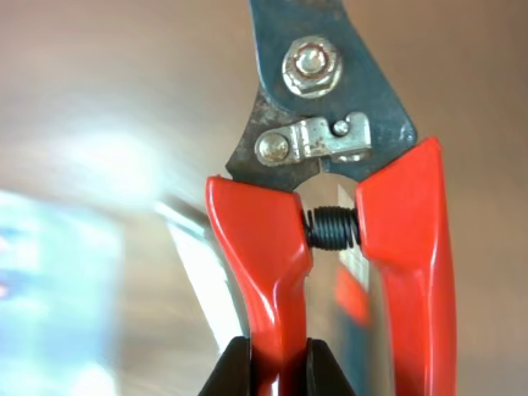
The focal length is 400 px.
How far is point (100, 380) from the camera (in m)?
0.311
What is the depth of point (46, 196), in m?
0.331
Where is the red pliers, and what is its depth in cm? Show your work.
Pixel: (328, 126)
Edge pixels: (209, 213), (445, 213)
Apparent span = 445 - 209 = 236 px
True span ≈ 4.6 cm
Depth = focal length · true span / apparent span = 400 · 4.6 / 236 = 7.8 cm
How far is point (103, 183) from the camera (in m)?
0.314
